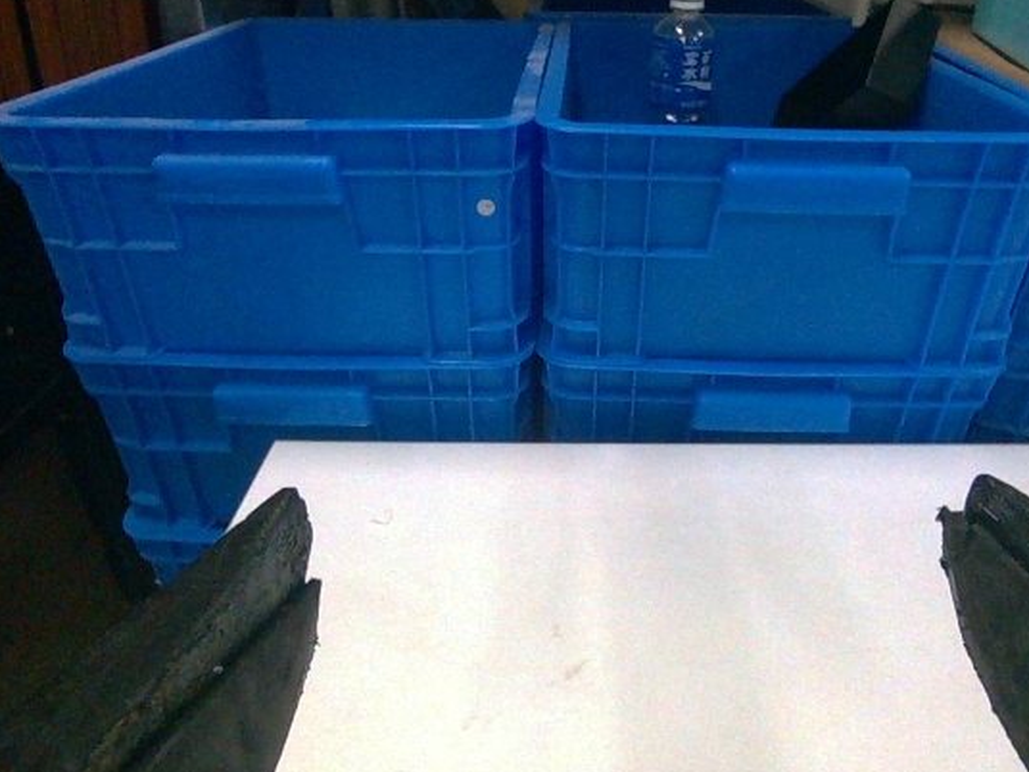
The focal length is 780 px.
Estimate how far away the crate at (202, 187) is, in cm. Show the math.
Physical span ≈ 30.1 cm
Opposite edges: (21, 186), (532, 191)
Span in the image = √((532 - 21)² + (191 - 186)²) = 511 px
Depth = focal length · physical span / span in the image = 780 · 30.1 / 511 = 45.9 cm
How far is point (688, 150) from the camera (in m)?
0.43
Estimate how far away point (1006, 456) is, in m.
0.51
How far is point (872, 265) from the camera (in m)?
0.47
